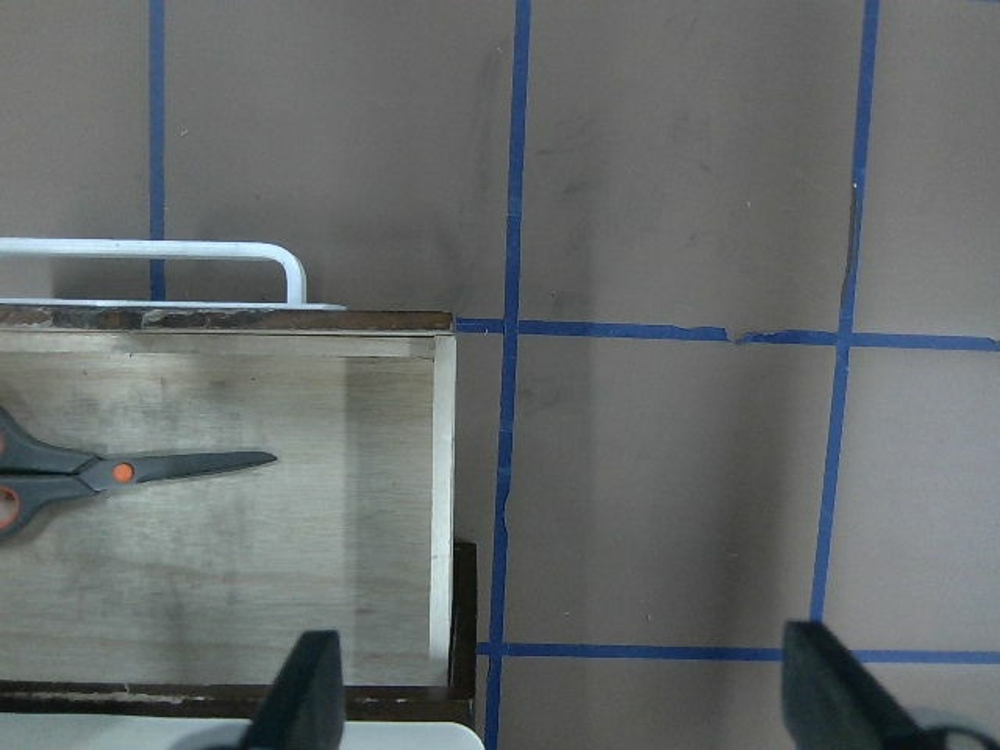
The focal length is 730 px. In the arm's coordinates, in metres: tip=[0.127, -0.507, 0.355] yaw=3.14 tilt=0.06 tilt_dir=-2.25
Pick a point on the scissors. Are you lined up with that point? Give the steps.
Scissors: at (42, 475)
Spot straight below the gripper: (507, 428)
Gap right in the image ≈ -0.252 m
Gap up in the image ≈ 0.000 m
Image right, in the arm's axes = (cos(yaw), sin(yaw)) = (cos(3.14), sin(3.14)) = (-1.000, 0.002)
Image up, in the arm's axes = (-sin(yaw), cos(yaw)) = (-0.002, -1.000)
Move = gap right · image right + gap up · image up = -0.252 · (-1.000, 0.002) + 0.000 · (-0.002, -1.000) = (0.252, -0.001) m
New position = tip + move = (0.127, -0.507) + (0.252, -0.001) = (0.379, -0.508) m
Distance to move = √(0.252² + (-0.001)²) = 0.252 m
Lined up (within 0.02 m)? 0.252 ≥ 0.02, so no
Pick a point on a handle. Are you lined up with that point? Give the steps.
Handle: at (11, 246)
Spot straight below the gripper: (507, 428)
Gap right in the image ≈ -0.245 m
Gap up in the image ≈ 0.118 m
Image right, in the arm's axes = (cos(yaw), sin(yaw)) = (cos(3.14), sin(3.14)) = (-1.000, 0.002)
Image up, in the arm's axes = (-sin(yaw), cos(yaw)) = (-0.002, -1.000)
Move = gap right · image right + gap up · image up = -0.245 · (-1.000, 0.002) + 0.118 · (-0.002, -1.000) = (0.245, -0.118) m
New position = tip + move = (0.127, -0.507) + (0.245, -0.118) = (0.372, -0.625) m
Distance to move = √(0.245² + (-0.118)²) = 0.272 m
Lined up (within 0.02 m)? 0.272 ≥ 0.02, so no
